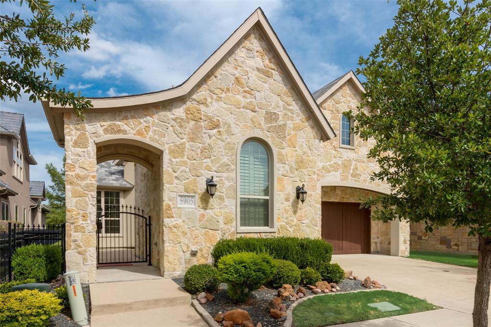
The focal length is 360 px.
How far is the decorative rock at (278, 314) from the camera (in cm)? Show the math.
Opposite edges: (269, 311), (285, 316)
Physical span ≈ 30.1 cm
Apparent span = √((285 − 269)² + (316 − 311)²) = 17 px
Distance = focal length × physical span ÷ apparent span = 360 × 30.1 ÷ 17 = 637.4 cm
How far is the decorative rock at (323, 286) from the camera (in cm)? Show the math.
Opposite edges: (315, 286), (330, 286)
Physical span ≈ 37.1 cm
Apparent span = 330 − 315 = 15 px
Distance = focal length × physical span ÷ apparent span = 360 × 37.1 ÷ 15 = 890.4 cm
